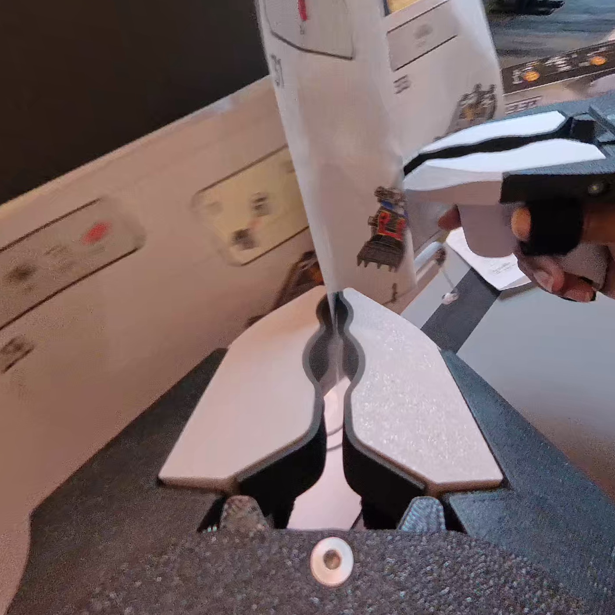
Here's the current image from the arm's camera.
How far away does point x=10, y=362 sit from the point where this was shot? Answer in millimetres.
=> 110 mm
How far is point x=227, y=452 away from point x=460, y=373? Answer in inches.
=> 2.2 in
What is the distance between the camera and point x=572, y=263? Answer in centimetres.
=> 19.2 cm
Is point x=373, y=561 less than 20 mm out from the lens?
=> no
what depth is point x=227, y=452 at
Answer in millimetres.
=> 68 mm
